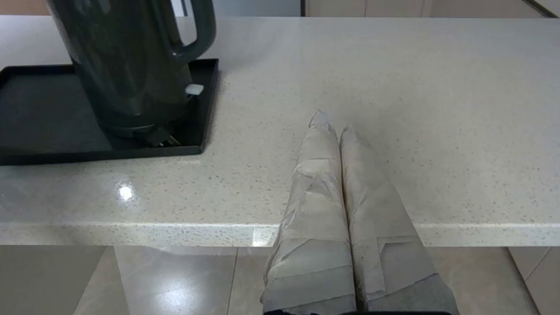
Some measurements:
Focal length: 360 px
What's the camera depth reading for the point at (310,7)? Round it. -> 71 inches.
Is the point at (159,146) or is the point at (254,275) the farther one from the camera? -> The point at (254,275).
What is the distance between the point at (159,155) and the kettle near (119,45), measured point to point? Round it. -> 5 inches.
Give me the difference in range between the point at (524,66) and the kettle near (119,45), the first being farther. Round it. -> 7 inches.
